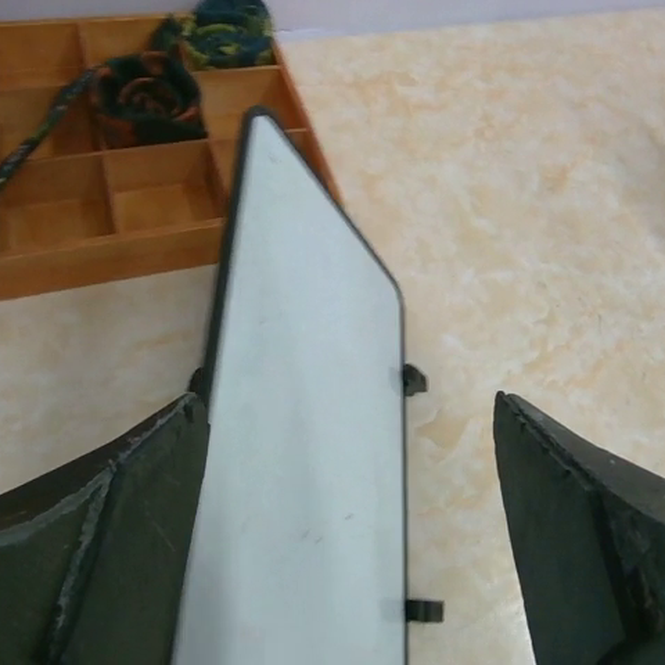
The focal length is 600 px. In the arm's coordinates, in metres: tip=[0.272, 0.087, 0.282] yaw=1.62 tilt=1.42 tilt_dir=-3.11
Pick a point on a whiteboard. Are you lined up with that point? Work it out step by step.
Whiteboard: pixel (297, 560)
Spot straight below the gripper: (318, 541)
Offset right in the picture ≈ -0.010 m
Offset up in the picture ≈ -0.011 m
Picture right, in the arm's axes = (cos(yaw), sin(yaw)) = (cos(1.62), sin(1.62)) = (-0.049, 0.999)
Picture up, in the arm's axes = (-sin(yaw), cos(yaw)) = (-0.999, -0.049)
Move = offset right × picture right + offset up × picture up = -0.010 × (-0.049, 0.999) + (-0.011) × (-0.999, -0.049) = (0.011, -0.009) m
New position = tip + move = (0.272, 0.087) + (0.011, -0.009) = (0.283, 0.078) m
Distance to move = √(0.011² + (-0.009)²) = 0.014 m
Lined up (within 0.02 m)? 0.014 < 0.02, so yes
